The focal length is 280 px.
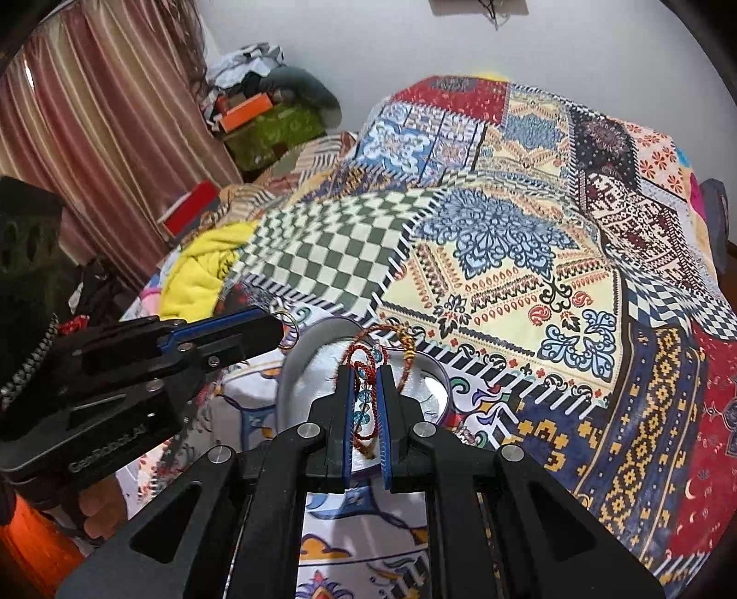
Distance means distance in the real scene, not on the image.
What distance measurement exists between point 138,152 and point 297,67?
107.4 centimetres

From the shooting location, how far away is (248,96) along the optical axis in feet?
3.633

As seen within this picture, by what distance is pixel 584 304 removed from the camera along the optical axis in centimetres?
14.9

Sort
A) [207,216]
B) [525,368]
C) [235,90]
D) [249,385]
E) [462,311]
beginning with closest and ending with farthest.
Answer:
[525,368], [462,311], [249,385], [207,216], [235,90]

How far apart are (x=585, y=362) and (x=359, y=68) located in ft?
5.227

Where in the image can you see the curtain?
[92,138]

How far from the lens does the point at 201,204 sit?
1002 mm

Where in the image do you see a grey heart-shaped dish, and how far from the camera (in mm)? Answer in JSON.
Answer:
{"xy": [294, 368], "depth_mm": 170}

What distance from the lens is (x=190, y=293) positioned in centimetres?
41.4

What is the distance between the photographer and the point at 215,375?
22.5 centimetres

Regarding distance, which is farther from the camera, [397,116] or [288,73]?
[288,73]

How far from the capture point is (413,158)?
441 mm

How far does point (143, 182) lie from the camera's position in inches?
46.87

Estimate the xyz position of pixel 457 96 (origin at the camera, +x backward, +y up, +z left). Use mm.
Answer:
(-459, 419, -188)

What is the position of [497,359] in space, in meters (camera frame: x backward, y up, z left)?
(-0.149, -0.034, -0.074)

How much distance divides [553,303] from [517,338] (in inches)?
1.49

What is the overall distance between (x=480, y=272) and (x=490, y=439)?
4.17 inches

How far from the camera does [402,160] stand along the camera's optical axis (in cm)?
43.4

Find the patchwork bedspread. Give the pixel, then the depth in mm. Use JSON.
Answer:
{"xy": [507, 258], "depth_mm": 177}
